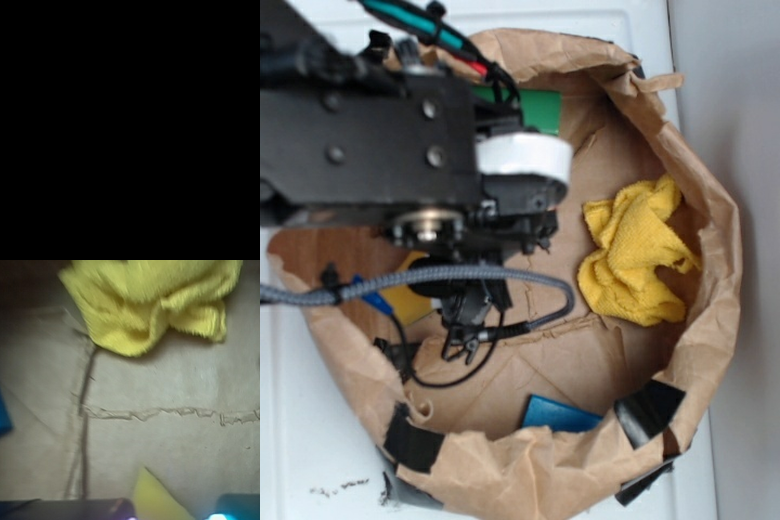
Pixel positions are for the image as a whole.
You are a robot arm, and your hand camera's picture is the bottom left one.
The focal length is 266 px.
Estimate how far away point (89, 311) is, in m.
0.130
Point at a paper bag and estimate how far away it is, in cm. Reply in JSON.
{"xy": [185, 445], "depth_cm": 14.8}
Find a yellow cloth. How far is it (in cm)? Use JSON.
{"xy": [160, 285], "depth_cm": 11.3}
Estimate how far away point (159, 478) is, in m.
0.147
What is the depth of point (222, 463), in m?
0.148
